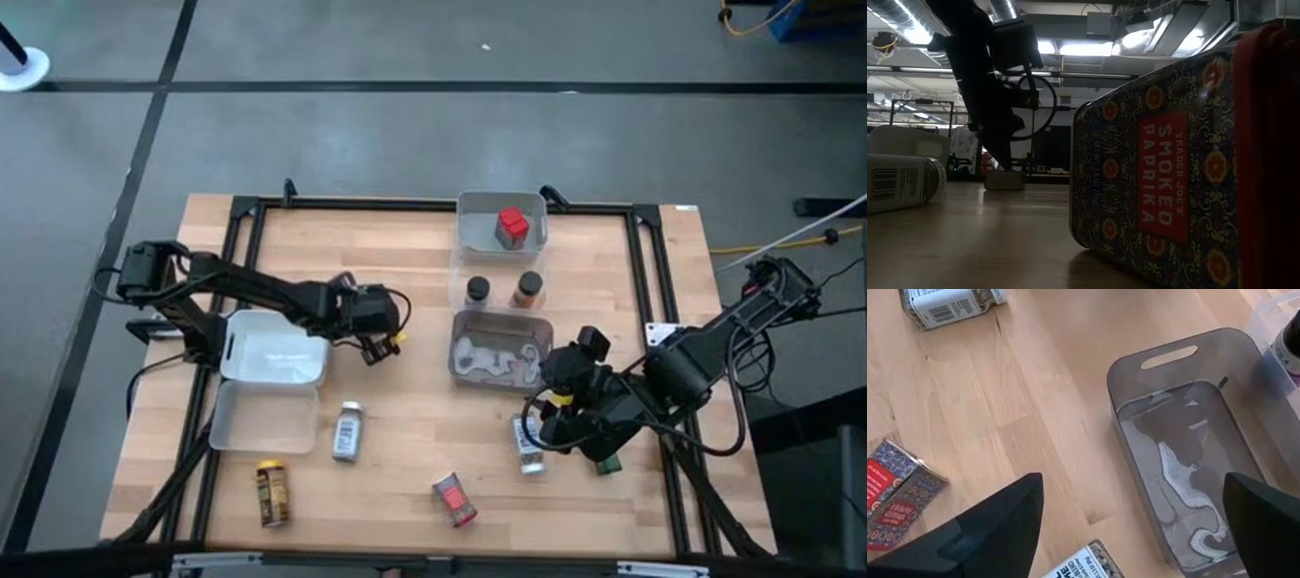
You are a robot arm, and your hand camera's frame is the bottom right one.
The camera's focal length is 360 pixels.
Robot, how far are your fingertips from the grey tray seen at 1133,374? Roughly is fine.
about 24 cm
